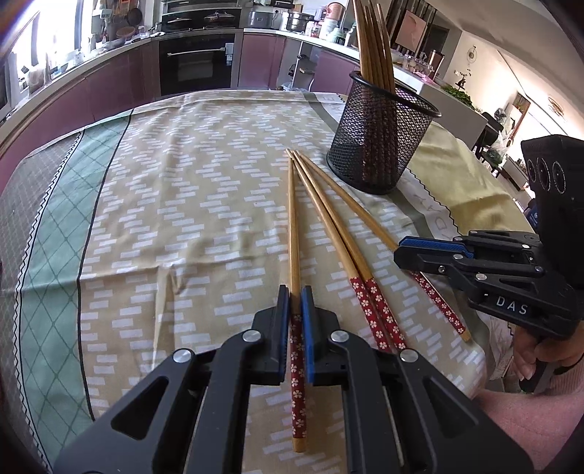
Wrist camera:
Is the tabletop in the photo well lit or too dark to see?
Well lit
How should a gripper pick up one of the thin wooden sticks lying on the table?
Gently, across its narrow width
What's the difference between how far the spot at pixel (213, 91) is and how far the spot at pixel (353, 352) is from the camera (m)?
around 0.204 m
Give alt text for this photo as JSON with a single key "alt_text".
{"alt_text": "Black gripper over a patterned tablecloth with wooden sticks and a black mesh cup, in a kitchen"}
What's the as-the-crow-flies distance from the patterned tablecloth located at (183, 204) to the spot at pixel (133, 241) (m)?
around 0.047 m
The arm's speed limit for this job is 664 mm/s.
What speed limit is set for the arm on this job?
The arm's speed limit is 664 mm/s.
